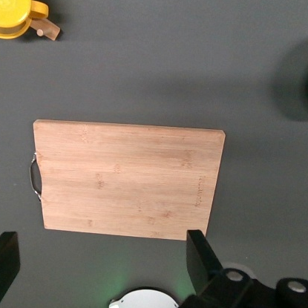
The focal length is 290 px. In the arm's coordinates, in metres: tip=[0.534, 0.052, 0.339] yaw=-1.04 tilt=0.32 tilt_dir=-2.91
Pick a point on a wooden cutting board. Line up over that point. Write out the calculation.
Wooden cutting board: pixel (129, 181)
Going straight down, the gripper lands at: (134, 99)
Error right in the picture ≈ -0.011 m
Error up in the picture ≈ -0.153 m
Picture right, in the arm's axes = (cos(yaw), sin(yaw)) = (cos(-1.04), sin(-1.04)) = (0.506, -0.862)
Picture up, in the arm's axes = (-sin(yaw), cos(yaw)) = (0.862, 0.506)
Move = error right × picture right + error up × picture up = -0.011 × (0.506, -0.862) + (-0.153) × (0.862, 0.506) = (-0.137, -0.068) m
Goal = tip + move = (0.534, 0.052) + (-0.137, -0.068) = (0.397, -0.016) m
Distance to move = √((-0.137)² + (-0.068)²) = 0.153 m
Already lined up (within 0.02 m)? 0.153 ≥ 0.02, so no
